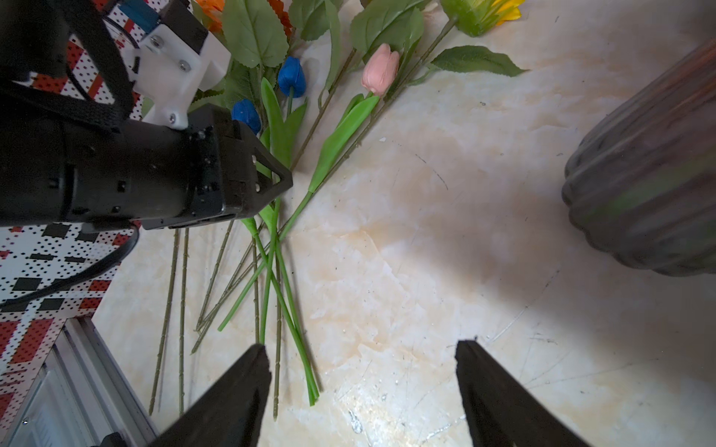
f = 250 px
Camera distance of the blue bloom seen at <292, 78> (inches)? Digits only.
12.0
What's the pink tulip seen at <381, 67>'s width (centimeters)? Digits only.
3.2
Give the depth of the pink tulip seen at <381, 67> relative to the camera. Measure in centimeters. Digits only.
25.3
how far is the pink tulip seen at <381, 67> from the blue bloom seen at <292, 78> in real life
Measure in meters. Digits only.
0.118
